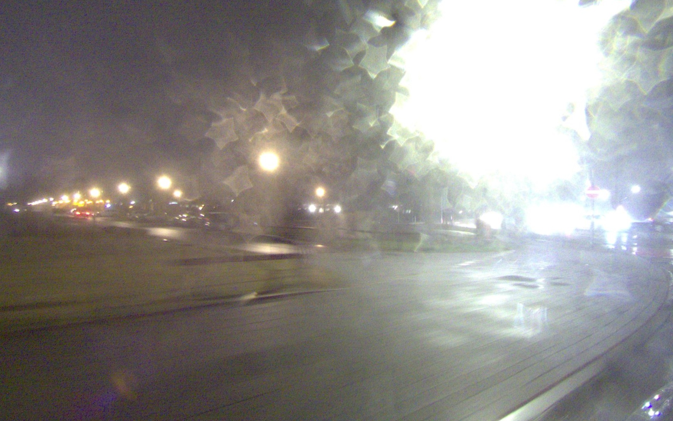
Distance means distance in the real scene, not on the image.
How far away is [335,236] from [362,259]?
10054 millimetres

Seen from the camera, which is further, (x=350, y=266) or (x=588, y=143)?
(x=588, y=143)

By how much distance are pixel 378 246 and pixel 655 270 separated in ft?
29.6

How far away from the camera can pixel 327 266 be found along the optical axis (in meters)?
10.4

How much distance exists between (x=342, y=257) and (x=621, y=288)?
7.07 metres

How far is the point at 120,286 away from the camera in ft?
21.8

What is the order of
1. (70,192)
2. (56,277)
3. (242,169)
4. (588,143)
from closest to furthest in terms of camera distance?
(56,277)
(588,143)
(70,192)
(242,169)

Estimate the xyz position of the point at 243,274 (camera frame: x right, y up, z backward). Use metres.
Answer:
(-1.92, -1.27, -8.24)

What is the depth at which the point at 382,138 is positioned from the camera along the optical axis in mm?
47865

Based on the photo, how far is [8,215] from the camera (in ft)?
61.1

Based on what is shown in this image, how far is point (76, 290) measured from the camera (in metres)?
6.24

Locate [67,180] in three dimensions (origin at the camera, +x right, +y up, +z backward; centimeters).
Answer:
(-2324, 252, -3406)

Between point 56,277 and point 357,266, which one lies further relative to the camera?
point 357,266

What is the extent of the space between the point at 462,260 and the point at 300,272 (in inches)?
220

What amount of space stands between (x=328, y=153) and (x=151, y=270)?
114 feet

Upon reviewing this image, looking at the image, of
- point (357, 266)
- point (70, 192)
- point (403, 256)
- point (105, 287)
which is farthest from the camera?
point (70, 192)

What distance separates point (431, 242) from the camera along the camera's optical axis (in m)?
18.0

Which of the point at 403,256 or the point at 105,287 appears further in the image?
the point at 403,256

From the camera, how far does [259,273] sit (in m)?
8.49

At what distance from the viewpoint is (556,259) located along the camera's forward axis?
1305 centimetres

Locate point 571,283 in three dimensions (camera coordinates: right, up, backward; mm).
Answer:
(4810, -1447, -8454)

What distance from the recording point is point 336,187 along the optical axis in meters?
38.3

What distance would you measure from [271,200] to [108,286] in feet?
121
